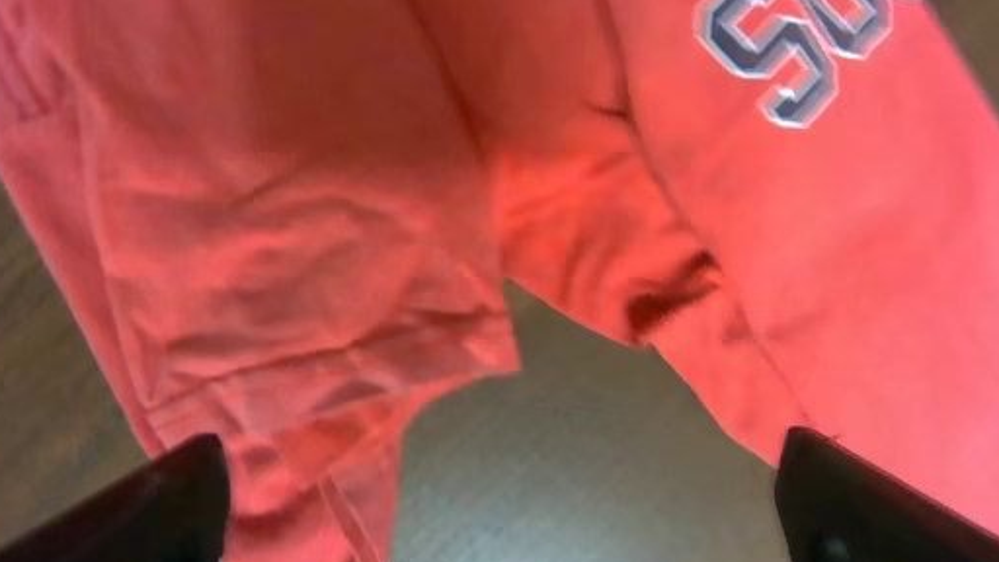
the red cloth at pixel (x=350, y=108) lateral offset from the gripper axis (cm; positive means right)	-4.5
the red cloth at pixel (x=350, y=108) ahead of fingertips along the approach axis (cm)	12.0
